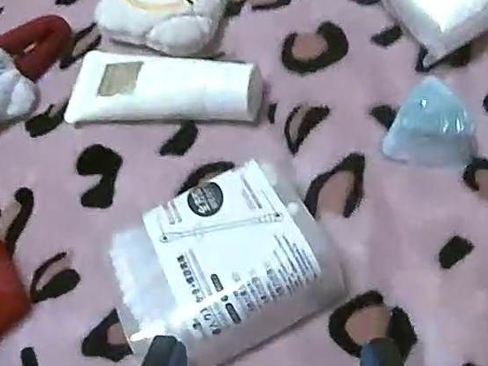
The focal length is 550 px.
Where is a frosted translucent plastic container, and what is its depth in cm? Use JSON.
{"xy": [229, 263], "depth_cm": 18.8}
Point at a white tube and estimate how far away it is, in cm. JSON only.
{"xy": [116, 87], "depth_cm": 27.1}
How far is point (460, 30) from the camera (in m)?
0.239
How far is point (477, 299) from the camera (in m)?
0.200
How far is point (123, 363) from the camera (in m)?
0.214
